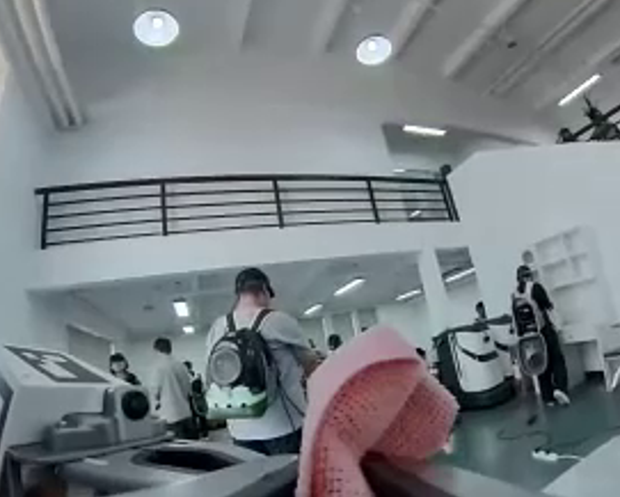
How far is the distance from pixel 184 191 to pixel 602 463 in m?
4.611

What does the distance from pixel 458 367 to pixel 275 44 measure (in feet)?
18.334

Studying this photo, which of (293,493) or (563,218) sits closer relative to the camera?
(293,493)

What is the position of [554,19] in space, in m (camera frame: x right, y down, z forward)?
(4.116, -4.119, 4.633)

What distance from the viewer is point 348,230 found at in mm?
4770

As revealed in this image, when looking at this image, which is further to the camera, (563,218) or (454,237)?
(454,237)

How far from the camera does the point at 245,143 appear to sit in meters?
4.834

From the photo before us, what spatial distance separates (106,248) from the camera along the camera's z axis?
3818 millimetres

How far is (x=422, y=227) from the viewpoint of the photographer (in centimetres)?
511.4

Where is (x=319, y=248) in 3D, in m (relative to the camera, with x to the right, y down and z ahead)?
(0.119, -0.002, 4.549)

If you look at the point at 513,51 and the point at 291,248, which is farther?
the point at 513,51

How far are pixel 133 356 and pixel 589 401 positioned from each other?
251.76 inches

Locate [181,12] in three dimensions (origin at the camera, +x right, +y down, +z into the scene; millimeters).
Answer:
(-1826, -3316, 4319)

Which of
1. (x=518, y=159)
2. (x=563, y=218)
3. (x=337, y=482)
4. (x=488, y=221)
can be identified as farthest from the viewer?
(x=488, y=221)

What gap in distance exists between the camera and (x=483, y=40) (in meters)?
5.173

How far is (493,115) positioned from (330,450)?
25.952 ft

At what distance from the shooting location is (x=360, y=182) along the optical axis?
5179 millimetres

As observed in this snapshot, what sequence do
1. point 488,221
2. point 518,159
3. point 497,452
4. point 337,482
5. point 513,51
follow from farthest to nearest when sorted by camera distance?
point 513,51 → point 488,221 → point 518,159 → point 497,452 → point 337,482

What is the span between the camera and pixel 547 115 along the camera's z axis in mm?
6017

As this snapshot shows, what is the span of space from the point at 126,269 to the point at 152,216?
0.723 meters

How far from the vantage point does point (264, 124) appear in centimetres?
501.7

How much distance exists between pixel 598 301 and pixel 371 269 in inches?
124.71

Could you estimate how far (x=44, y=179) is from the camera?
384.0cm
